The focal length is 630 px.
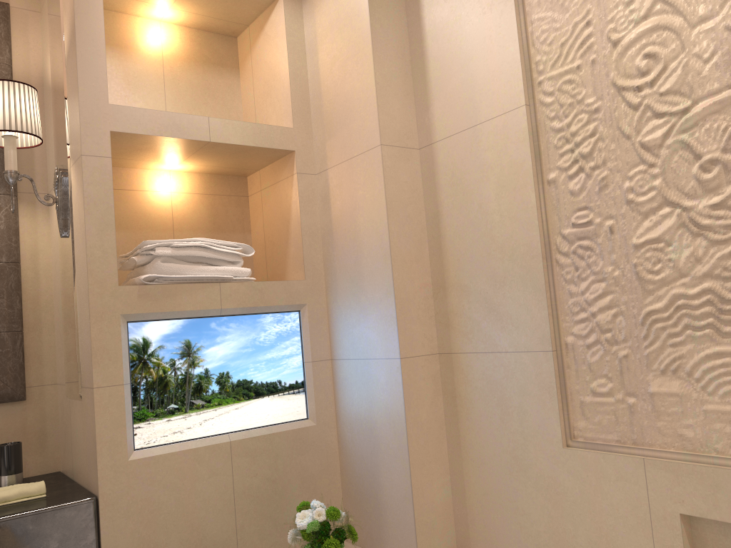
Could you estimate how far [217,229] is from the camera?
2.36 meters

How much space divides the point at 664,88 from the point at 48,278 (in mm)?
1907

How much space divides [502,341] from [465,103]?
27.0 inches

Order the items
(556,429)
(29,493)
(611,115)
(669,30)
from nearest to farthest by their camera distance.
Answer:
(669,30) < (611,115) < (556,429) < (29,493)

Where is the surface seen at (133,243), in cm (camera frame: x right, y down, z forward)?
(-80, -10, 217)

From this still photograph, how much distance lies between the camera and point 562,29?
1583 mm

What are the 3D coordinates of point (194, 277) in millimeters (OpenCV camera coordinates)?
(-512, 10, 1894)

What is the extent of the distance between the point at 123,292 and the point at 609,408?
1.31m

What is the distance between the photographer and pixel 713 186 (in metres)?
1.30

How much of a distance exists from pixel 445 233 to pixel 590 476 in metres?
0.78

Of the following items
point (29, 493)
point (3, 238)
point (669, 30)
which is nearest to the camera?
point (669, 30)

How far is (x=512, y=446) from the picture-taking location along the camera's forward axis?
1.71 meters

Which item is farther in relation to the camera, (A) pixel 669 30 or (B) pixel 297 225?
(B) pixel 297 225

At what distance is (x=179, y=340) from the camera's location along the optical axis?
6.13ft

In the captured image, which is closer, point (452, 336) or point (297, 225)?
point (452, 336)

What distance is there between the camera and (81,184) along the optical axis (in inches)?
69.0

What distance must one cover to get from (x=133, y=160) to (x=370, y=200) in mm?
817

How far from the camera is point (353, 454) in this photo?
2053 mm

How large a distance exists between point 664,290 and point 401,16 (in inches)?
46.8

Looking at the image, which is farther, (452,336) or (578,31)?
(452,336)

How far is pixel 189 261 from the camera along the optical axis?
76.6 inches

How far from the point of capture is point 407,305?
188cm

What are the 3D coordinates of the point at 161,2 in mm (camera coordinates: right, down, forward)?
(-708, -944, 2200)
